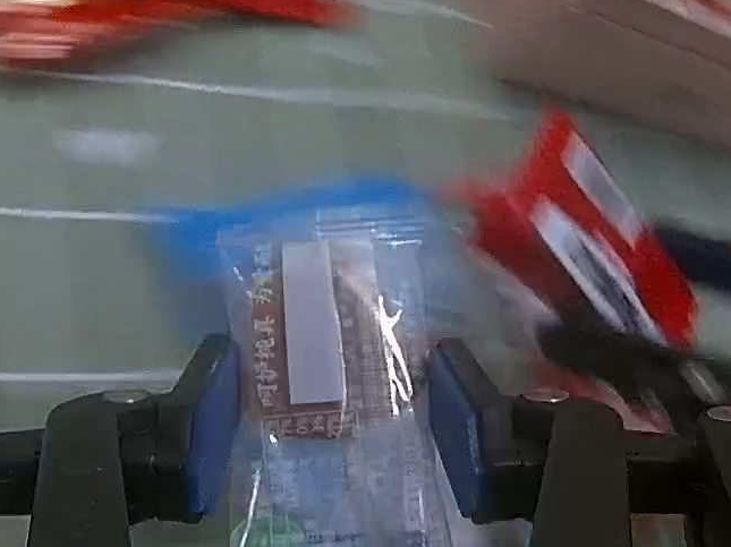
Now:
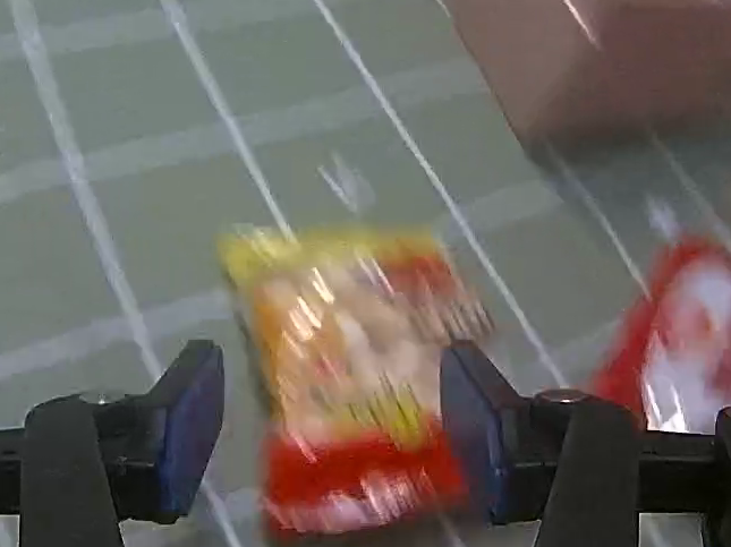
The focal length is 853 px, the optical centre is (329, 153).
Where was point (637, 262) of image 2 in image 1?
hidden
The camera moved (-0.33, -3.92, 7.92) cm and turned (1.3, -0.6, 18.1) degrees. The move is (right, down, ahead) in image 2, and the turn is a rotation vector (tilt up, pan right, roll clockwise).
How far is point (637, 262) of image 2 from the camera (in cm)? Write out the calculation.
Same point in image 1: hidden, so can't triangulate
Estimated depth: about 24.7 cm
